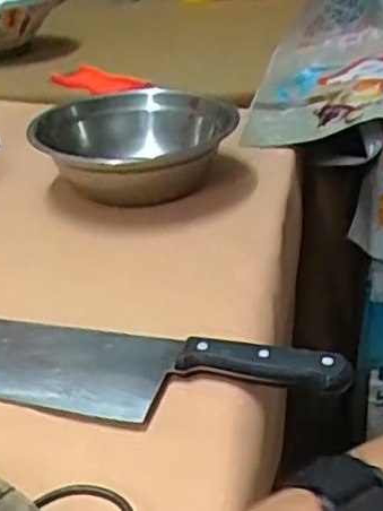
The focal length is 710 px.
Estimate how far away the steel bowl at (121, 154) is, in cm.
71.7
